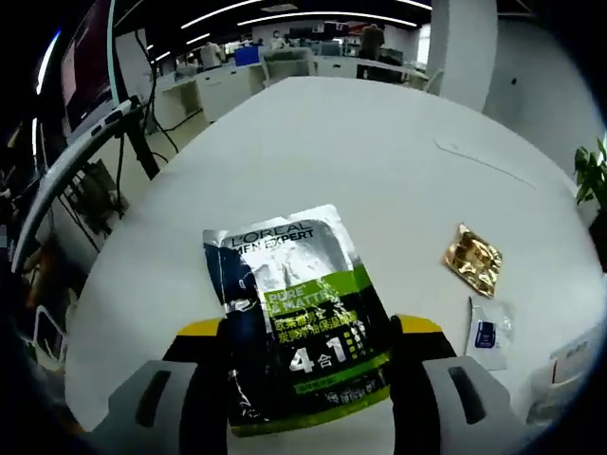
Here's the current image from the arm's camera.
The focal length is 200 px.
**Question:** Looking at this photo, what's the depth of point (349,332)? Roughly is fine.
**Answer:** about 0.10 meters

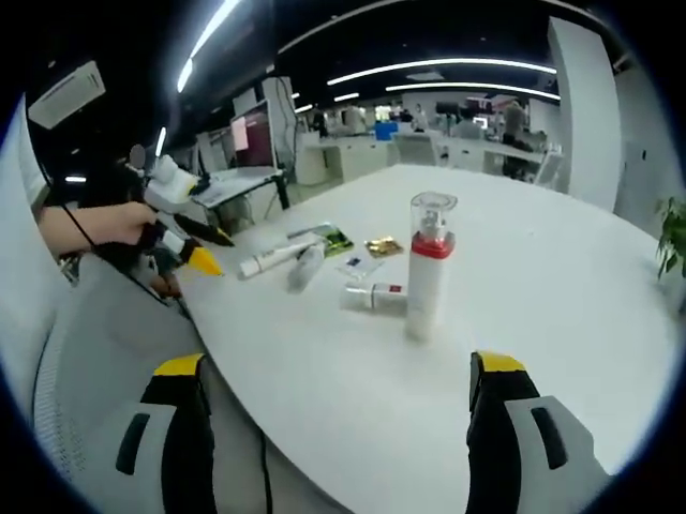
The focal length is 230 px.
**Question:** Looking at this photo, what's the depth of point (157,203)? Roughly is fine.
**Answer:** about 0.24 meters

